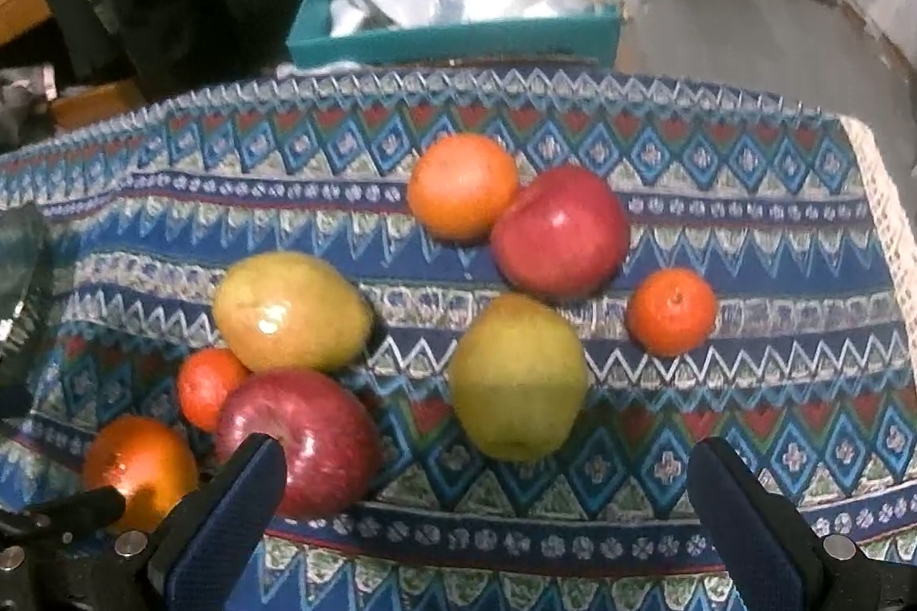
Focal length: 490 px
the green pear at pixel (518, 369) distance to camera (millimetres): 203
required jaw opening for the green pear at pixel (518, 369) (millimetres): 61
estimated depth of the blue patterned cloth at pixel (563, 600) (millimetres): 189
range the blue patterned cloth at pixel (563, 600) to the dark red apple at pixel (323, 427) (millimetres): 129
